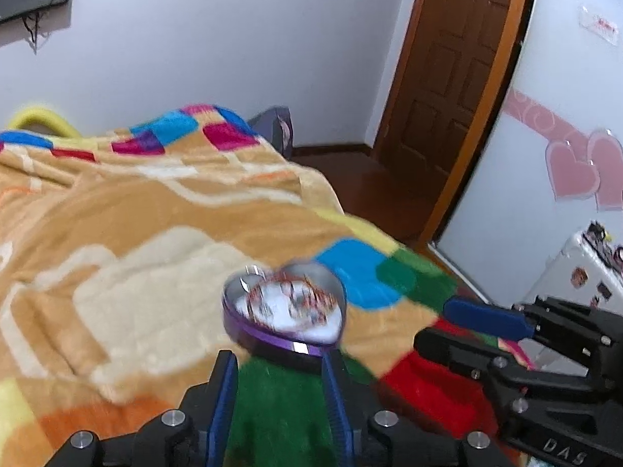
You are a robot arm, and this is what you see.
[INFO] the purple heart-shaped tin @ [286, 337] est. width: 9.3 cm.
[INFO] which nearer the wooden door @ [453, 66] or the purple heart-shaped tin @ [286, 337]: The purple heart-shaped tin.
